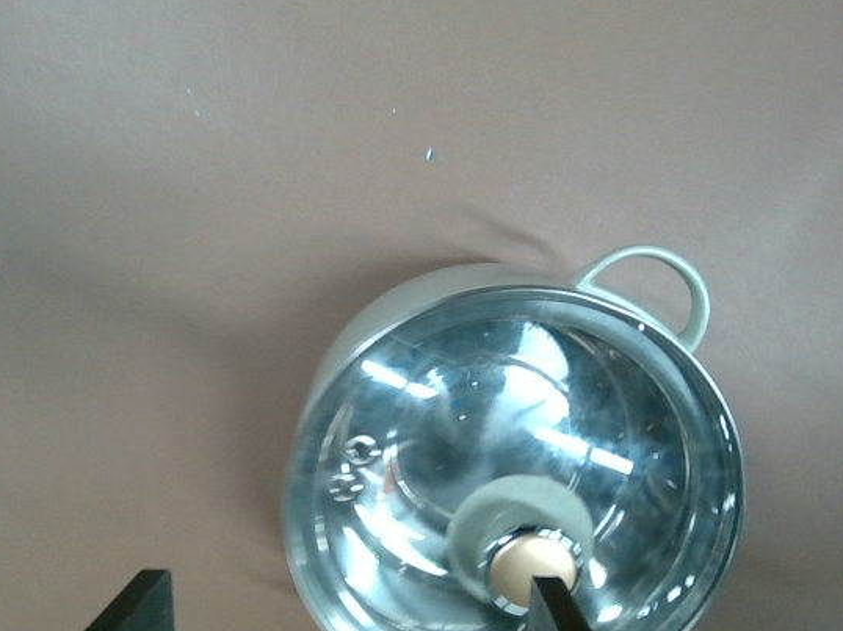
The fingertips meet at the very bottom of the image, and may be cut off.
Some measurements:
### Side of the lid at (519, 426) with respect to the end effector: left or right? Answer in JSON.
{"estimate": "right"}

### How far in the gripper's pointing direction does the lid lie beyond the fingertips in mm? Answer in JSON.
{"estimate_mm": 228}

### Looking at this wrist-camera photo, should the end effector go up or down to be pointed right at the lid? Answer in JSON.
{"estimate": "up"}

